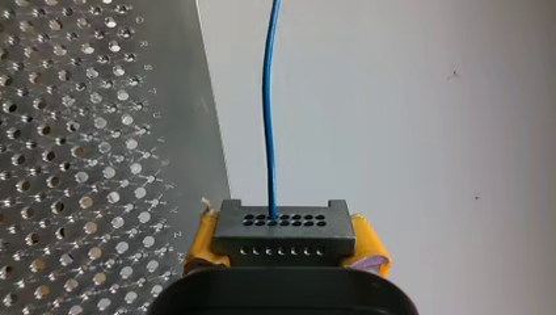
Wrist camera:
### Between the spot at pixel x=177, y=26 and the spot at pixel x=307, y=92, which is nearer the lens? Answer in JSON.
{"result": "spot at pixel x=177, y=26"}

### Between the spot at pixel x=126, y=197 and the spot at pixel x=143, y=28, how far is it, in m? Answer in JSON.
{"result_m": 0.140}

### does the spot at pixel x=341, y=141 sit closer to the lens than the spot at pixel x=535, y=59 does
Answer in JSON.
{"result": true}

